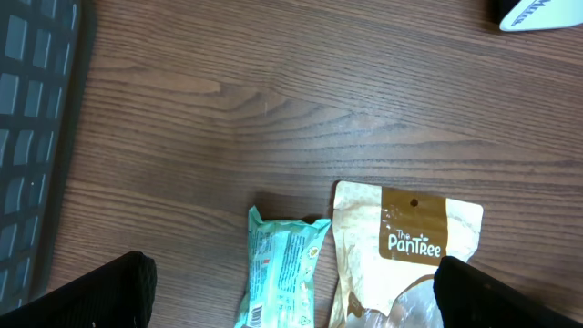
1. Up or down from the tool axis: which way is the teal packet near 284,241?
Down
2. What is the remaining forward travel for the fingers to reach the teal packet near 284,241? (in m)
About 0.138 m
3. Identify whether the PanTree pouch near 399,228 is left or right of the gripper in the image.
Right
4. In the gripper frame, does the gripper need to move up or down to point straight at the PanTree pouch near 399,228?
Down
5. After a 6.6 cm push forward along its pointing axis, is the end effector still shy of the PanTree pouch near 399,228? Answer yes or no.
Yes
